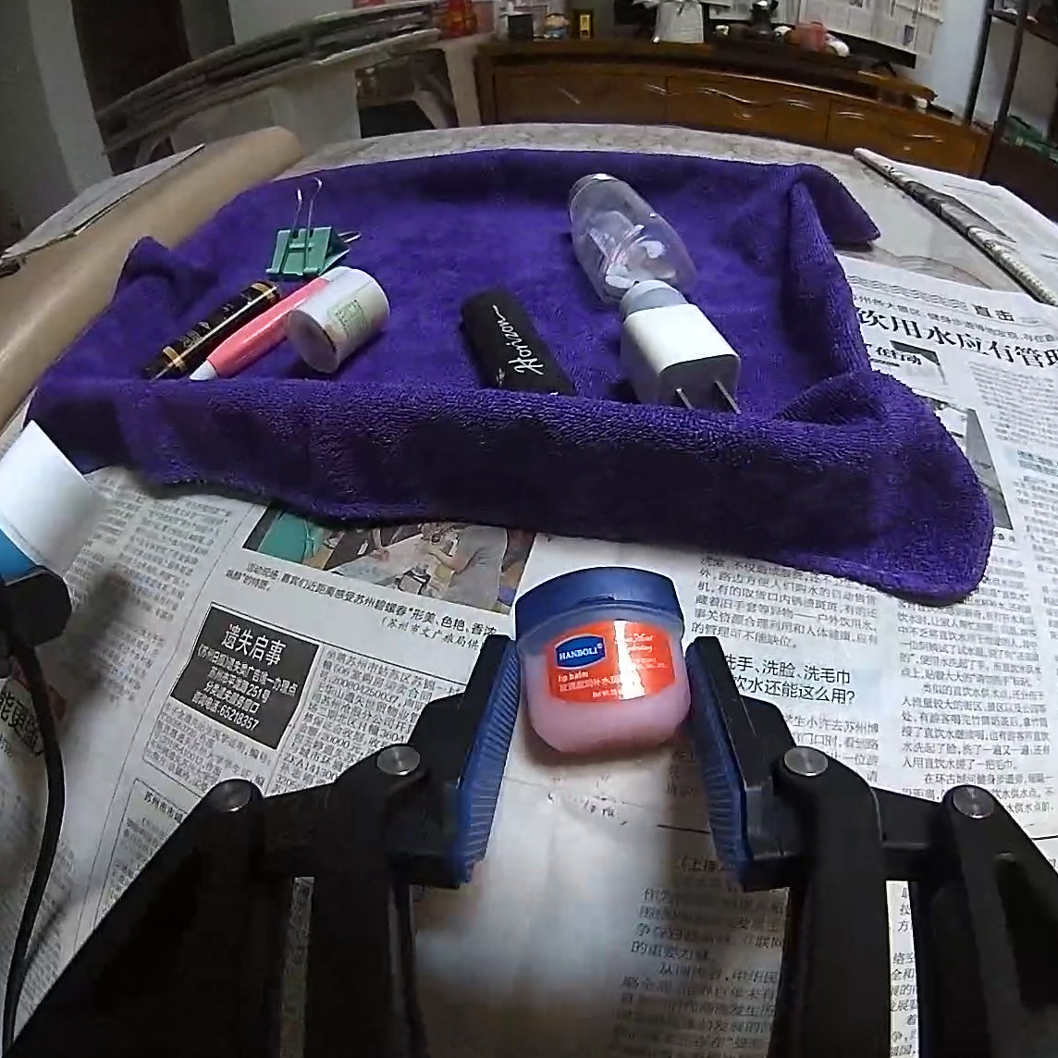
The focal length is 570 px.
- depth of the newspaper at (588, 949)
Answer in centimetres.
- 8.9 cm.
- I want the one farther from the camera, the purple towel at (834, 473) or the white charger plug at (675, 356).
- The white charger plug.
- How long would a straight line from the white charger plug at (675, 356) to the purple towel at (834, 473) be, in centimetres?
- 5.5 cm.
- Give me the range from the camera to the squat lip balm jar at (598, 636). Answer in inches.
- 4.3 in.
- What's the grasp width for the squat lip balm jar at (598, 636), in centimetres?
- 3.3 cm.
